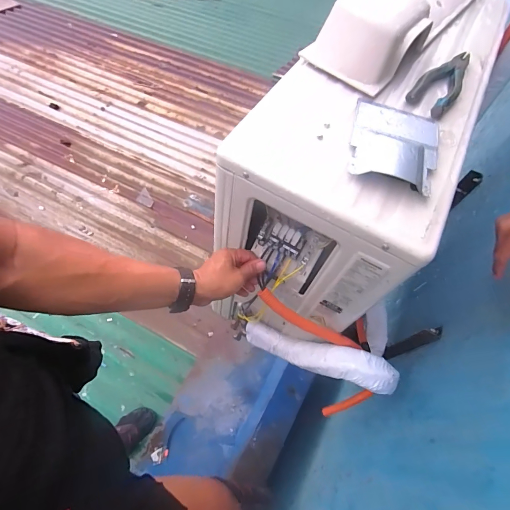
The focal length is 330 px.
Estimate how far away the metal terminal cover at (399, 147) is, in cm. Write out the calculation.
Edge pixels: (350, 135), (437, 160)
Real span parallel to the image plane ≈ 11.9 cm
Span in pixels = √((437 − 350)² + (160 − 135)²) = 91 px
Depth = focal length × real span ÷ span in pixels = 330 × 11.9 ÷ 91 = 43.2 cm
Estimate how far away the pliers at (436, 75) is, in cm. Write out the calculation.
Edge pixels: (407, 102), (469, 54)
Real span parallel to the image plane ≈ 12.8 cm
Span in pixels = √((469 − 407)² + (102 − 54)²) = 78 px
Depth = focal length × real span ÷ span in pixels = 330 × 12.8 ÷ 78 = 54.2 cm
